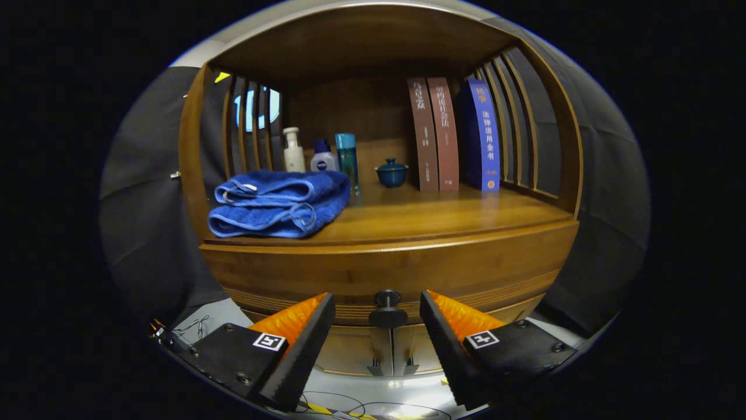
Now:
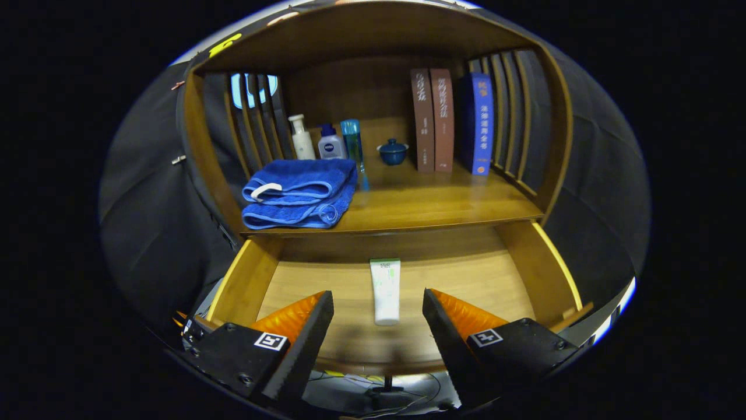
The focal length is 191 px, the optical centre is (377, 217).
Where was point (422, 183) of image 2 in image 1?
[425, 199]
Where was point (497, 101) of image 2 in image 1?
[497, 108]
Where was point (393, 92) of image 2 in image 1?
[392, 113]
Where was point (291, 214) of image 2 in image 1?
[259, 217]
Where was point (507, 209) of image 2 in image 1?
[526, 213]
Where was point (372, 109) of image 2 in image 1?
[370, 131]
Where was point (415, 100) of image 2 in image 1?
[414, 109]
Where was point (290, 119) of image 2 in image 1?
[284, 131]
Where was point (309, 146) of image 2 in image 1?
[301, 162]
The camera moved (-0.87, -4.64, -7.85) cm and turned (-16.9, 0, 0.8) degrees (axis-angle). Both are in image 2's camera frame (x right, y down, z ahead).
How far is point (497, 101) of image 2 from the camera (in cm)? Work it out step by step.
Same point in image 1: (497, 108)
Lens distortion: too large to triangulate
Estimated depth ≈ 28.1 cm
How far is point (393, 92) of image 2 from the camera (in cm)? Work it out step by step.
Same point in image 1: (392, 113)
Lens distortion: too large to triangulate
Estimated depth ≈ 39.6 cm
